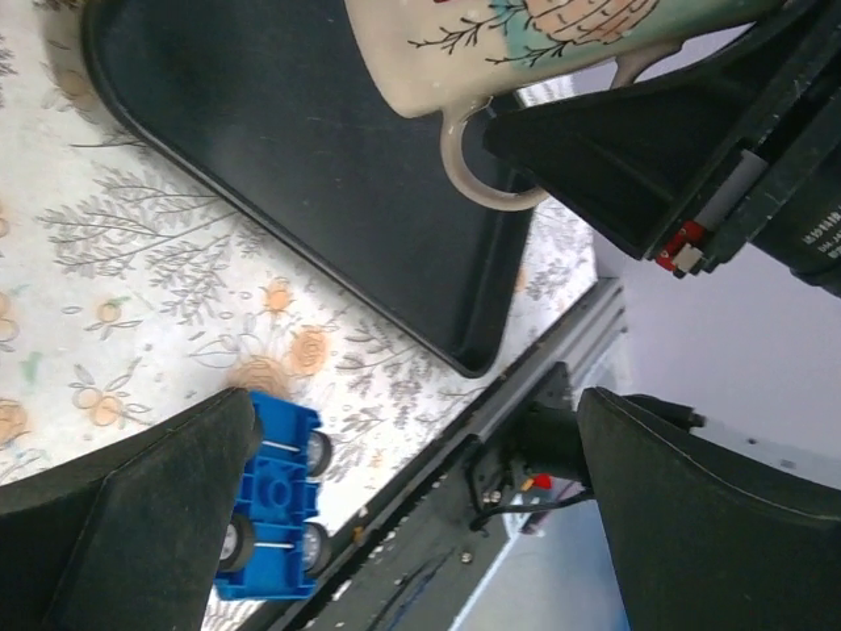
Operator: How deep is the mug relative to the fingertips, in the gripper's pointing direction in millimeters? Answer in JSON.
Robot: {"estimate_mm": 115}
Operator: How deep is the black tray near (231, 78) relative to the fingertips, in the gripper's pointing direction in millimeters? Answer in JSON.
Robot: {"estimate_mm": 194}
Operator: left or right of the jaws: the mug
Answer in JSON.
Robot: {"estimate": "right"}
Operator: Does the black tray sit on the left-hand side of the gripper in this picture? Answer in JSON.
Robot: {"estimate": true}
